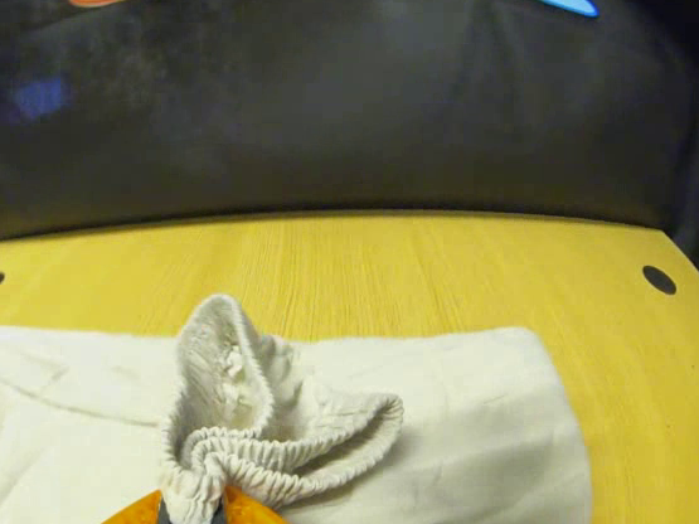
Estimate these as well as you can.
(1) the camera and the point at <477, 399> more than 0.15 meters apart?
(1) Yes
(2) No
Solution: 1
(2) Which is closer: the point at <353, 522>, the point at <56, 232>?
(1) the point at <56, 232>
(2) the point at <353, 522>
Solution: 2
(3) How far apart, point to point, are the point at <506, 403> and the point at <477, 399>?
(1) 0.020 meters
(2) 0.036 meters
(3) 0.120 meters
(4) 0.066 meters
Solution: 1
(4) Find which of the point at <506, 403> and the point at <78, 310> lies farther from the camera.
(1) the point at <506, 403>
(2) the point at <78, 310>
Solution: 2
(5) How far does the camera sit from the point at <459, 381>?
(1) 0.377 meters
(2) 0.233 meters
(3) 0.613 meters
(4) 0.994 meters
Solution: 2
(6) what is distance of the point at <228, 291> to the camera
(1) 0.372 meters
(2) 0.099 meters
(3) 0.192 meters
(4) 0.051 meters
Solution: 1
